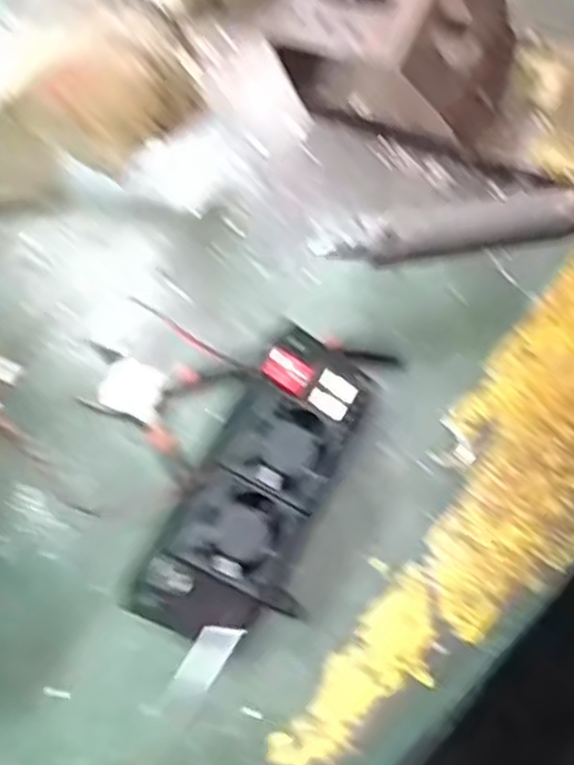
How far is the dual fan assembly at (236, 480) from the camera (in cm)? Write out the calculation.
Endpoints: (334, 348), (192, 638)
Real size ~ 14.4 cm
Size in pixels = sqrt((334 - 192)**2 + (638 - 348)**2) = 323 px
Focal length ~ 820 px
Depth = focal length * real size / size in pixels = 820 * 14.4 / 323 = 36.6 cm
